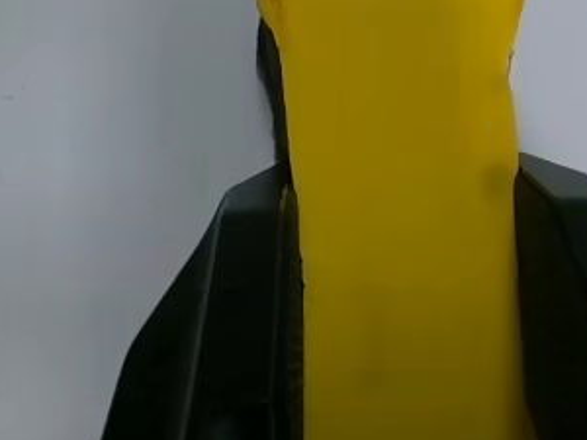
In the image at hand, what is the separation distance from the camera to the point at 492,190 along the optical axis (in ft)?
0.298

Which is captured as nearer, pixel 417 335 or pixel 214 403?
pixel 214 403

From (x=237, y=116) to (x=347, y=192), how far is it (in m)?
0.032

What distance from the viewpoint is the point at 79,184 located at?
4.56 inches

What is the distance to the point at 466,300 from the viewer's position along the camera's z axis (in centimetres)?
8.9

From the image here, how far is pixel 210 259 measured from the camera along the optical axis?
7.8 cm

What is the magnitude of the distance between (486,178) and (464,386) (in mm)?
24

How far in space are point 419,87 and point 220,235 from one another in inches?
1.22

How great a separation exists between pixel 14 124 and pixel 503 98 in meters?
0.072

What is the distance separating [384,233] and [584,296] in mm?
26

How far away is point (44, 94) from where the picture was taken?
11.7cm

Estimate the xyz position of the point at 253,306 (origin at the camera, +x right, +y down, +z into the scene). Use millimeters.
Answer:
(-4, 8, 71)

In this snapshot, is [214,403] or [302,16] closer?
[214,403]

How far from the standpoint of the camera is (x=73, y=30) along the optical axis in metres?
0.118

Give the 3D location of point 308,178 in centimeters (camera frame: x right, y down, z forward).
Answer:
(0.2, -0.5, 9.1)

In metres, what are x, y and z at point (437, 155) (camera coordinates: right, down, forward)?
(0.017, -0.008, 0.091)

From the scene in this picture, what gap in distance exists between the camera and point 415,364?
0.089m

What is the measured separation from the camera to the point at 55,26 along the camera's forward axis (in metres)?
0.118

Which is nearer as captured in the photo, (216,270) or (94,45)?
(216,270)

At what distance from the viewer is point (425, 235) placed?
90 mm
